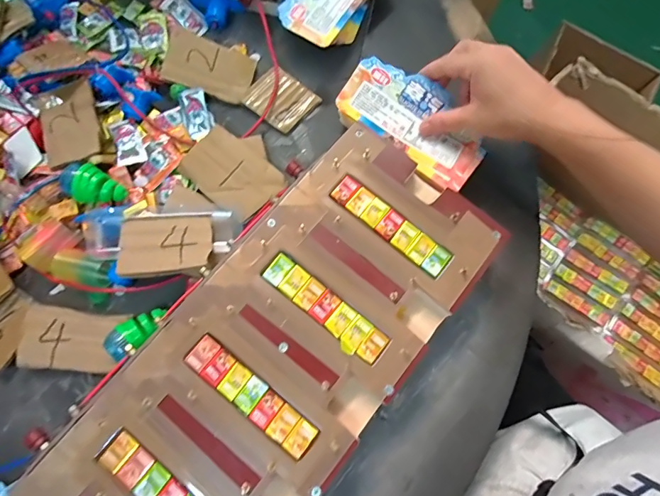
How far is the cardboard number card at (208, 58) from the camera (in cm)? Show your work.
Opposite edges: (166, 51), (252, 81)
True size: about 10.0 cm
Size in pixels = sqrt((252 - 166)^2 + (81 - 51)^2) = 91 px
Focal length: about 400 px
Depth = focal length * true size / size in pixels = 400 * 10.0 / 91 = 44.0 cm
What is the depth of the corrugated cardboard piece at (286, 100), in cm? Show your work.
Opposite edges: (255, 81), (304, 118)
True size: about 6.8 cm
Size in pixels = sqrt((304 - 255)^2 + (118 - 81)^2) = 61 px
Depth = focal length * true size / size in pixels = 400 * 6.8 / 61 = 44.6 cm
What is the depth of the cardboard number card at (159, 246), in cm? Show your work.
Opposite edges: (120, 246), (213, 246)
True size: about 8.6 cm
Size in pixels = 213 - 120 = 93 px
Depth = focal length * true size / size in pixels = 400 * 8.6 / 93 = 37.0 cm
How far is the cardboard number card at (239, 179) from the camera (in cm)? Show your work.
Opposite edges: (201, 139), (266, 203)
True size: about 9.2 cm
Size in pixels = sqrt((266 - 201)^2 + (203 - 139)^2) = 91 px
Depth = focal length * true size / size in pixels = 400 * 9.2 / 91 = 40.4 cm
